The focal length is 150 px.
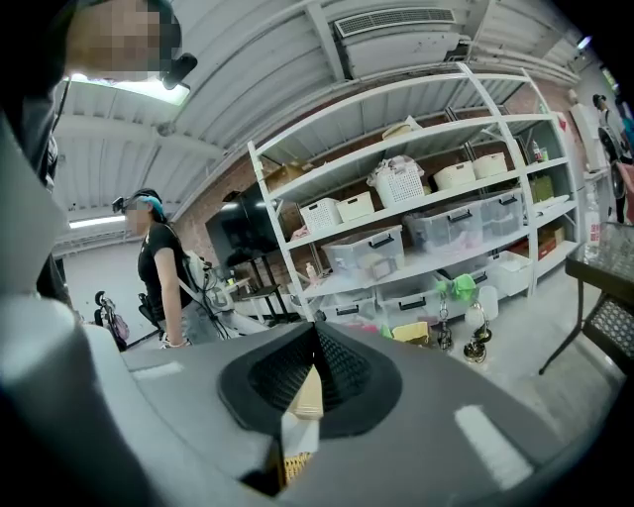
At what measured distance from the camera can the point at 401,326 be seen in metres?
0.844

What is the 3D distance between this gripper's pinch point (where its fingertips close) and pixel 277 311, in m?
2.103

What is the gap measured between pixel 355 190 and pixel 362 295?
41.46 inches

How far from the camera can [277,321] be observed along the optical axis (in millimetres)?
1794

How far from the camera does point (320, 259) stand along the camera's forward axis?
1.693 m

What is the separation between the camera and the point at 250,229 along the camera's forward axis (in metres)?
1.446

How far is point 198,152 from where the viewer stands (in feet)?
5.038

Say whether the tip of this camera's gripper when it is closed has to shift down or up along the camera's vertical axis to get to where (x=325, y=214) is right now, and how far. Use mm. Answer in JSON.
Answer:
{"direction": "up", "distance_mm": 316}

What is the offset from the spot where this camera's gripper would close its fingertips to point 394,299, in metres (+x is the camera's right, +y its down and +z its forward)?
(0.515, 0.253, 0.739)

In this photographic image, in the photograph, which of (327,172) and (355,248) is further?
(327,172)

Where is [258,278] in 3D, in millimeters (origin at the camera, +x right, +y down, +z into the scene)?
(-677, 343, 1746)

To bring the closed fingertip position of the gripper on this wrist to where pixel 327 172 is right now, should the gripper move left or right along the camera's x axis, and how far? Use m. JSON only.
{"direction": "right", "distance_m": 0.101}

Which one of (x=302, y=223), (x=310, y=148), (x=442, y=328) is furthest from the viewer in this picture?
(x=302, y=223)

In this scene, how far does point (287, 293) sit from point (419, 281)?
156.4 cm

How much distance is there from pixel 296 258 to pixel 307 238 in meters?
0.784

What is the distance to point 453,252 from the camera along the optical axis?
0.771m

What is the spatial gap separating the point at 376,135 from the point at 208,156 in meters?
2.265

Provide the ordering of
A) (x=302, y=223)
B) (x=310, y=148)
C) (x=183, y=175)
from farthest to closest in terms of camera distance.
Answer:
(x=183, y=175), (x=302, y=223), (x=310, y=148)

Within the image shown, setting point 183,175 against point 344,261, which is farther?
point 183,175

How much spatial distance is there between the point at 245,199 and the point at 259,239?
1.391ft

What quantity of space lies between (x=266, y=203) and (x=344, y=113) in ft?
3.057

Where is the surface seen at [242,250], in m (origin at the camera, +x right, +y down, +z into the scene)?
(-0.788, -0.007, 1.560)

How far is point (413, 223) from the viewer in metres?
1.047

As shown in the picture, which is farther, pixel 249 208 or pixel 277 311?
pixel 277 311

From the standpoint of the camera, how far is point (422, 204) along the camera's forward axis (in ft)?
2.535

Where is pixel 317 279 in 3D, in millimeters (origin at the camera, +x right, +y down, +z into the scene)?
(31, 232, 1177)

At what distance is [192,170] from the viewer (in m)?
2.001
